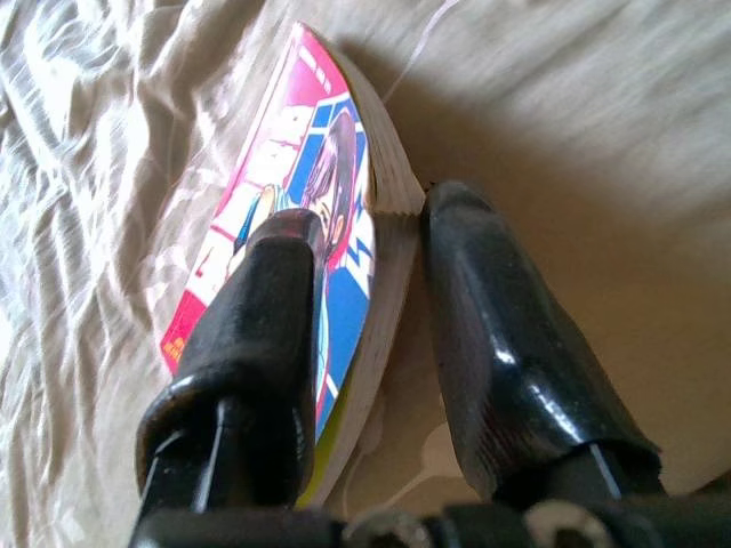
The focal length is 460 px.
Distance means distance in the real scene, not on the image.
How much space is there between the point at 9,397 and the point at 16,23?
33.7 cm

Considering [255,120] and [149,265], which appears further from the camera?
[149,265]

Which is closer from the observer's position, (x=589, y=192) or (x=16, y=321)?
(x=589, y=192)

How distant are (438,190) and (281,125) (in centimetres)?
13.2

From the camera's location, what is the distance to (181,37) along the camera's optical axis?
25.2 centimetres

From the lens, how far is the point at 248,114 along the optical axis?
0.739ft

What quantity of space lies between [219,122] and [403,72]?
0.12m

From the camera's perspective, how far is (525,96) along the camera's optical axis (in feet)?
0.44

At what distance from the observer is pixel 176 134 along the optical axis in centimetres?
26.2

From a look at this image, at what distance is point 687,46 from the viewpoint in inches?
4.24

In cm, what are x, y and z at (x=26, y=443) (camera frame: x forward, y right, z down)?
(39.6, -29.3, 15.2)

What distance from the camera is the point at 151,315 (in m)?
0.28

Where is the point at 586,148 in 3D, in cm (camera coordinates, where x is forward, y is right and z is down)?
(12.4, 6.2, -3.4)

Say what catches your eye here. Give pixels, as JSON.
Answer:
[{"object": "comic book", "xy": [332, 194]}]

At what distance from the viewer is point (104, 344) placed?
315 mm

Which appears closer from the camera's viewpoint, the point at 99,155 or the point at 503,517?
the point at 503,517

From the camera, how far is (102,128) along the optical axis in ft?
1.01

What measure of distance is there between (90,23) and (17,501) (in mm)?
413
